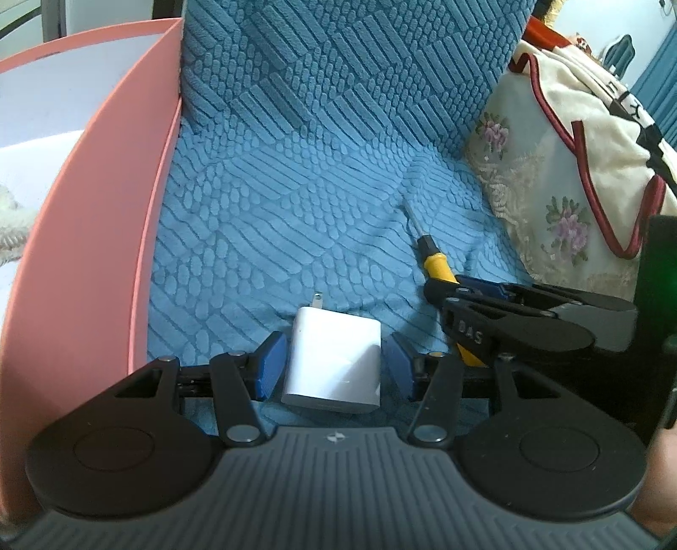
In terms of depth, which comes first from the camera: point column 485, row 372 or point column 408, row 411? point column 485, row 372
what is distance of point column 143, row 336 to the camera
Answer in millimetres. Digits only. 156
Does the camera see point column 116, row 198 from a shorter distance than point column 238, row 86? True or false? true
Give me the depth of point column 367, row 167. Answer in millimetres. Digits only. 322
